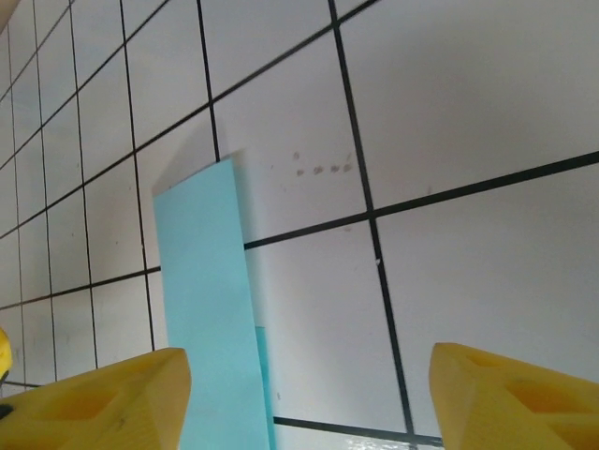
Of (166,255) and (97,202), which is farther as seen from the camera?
(97,202)

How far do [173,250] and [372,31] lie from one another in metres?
0.192

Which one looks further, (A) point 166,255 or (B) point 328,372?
(A) point 166,255

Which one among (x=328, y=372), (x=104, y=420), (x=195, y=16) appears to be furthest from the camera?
(x=195, y=16)

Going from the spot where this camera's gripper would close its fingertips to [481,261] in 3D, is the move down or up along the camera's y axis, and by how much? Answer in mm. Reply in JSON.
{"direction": "up", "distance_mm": 22}

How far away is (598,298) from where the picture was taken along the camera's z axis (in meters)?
0.123

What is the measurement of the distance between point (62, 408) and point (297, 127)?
166 millimetres

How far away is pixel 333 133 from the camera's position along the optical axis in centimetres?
18.8

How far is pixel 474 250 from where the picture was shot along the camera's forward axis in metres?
0.146

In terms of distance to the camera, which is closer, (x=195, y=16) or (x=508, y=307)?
(x=508, y=307)

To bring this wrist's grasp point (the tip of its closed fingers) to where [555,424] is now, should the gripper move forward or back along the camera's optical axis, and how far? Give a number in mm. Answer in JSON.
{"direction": "back", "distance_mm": 36}

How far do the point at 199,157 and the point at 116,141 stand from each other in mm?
122

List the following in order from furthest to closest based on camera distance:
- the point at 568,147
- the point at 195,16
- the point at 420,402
the point at 195,16 → the point at 420,402 → the point at 568,147

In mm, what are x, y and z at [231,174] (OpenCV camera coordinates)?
(-42, -34, 232)

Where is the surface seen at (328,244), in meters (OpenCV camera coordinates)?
(0.015, 0.008, 0.188)

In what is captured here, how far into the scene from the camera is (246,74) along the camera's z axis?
226mm

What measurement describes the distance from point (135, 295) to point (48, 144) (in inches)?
9.82

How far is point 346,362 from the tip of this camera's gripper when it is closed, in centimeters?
9.5

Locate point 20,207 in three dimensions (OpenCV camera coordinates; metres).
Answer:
(-0.366, -0.028, 0.480)

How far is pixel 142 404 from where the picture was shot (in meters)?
0.069

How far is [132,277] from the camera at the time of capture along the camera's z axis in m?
0.305

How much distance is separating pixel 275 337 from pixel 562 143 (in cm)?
16.1

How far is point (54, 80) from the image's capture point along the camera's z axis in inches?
16.30

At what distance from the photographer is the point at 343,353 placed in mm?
182

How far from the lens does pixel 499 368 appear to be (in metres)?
0.074

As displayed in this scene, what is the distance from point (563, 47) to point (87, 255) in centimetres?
38.6

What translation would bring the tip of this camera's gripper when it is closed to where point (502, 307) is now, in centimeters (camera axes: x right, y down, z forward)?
(7.5, -0.4, 4.7)
